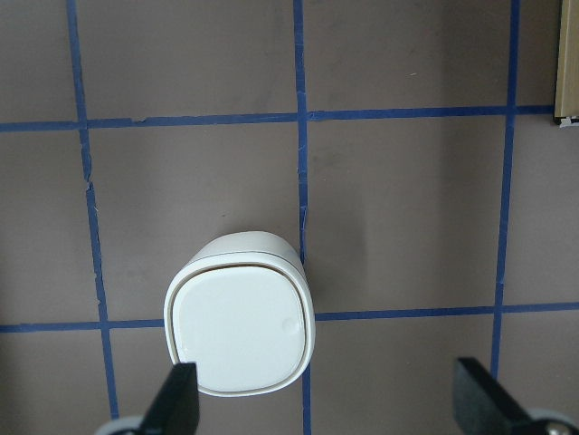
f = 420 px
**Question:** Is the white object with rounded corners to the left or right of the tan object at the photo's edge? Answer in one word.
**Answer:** Left

**Question:** Compute the depth of the spot at pixel x=169, y=87 in camera coordinates. I need it in meters.
**Answer:** 0.452

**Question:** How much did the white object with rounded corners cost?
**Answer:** Can't tell from the photo.

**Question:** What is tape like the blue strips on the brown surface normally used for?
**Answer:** It is normally used for masking off or marking out areas.

